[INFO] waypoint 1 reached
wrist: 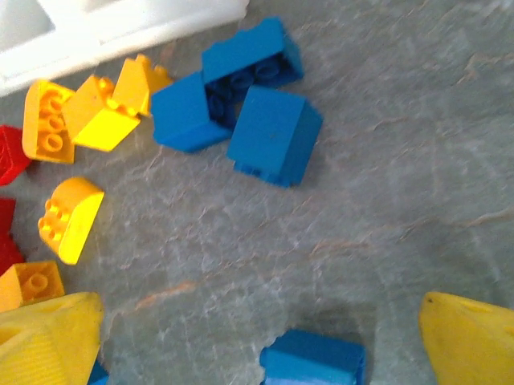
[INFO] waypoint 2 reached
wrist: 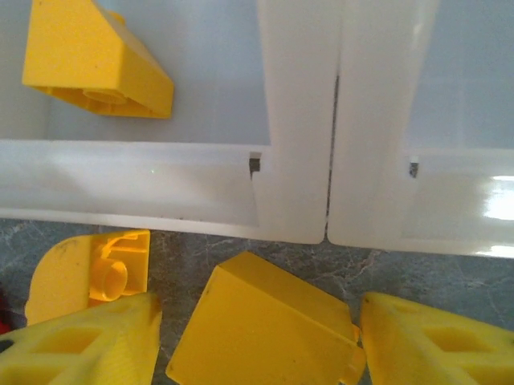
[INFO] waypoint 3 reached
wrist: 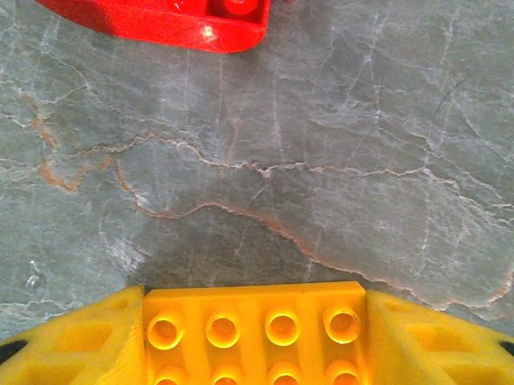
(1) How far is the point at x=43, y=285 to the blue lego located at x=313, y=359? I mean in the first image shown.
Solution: Roughly 22.5 centimetres.
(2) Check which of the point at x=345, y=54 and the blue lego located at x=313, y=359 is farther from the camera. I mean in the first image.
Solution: The point at x=345, y=54.
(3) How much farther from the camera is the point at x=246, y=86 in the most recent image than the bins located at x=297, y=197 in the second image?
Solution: 3.6 centimetres.
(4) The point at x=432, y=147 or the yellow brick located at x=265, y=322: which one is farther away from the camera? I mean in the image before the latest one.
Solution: The point at x=432, y=147.
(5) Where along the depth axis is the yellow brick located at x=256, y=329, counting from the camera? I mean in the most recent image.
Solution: Roughly 8.2 centimetres.
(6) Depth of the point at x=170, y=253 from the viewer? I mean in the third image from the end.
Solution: Roughly 20.9 centimetres.
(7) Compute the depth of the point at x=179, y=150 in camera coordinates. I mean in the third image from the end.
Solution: Roughly 21.5 centimetres.
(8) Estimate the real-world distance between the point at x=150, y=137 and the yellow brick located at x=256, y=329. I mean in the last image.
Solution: Roughly 6.4 centimetres.
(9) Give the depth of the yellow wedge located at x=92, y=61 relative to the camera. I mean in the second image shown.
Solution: Roughly 8.6 centimetres.
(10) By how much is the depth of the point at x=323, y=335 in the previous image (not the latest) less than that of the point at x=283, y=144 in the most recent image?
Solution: 2.4 centimetres.
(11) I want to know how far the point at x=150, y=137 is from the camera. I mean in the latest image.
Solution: Roughly 9.8 centimetres.
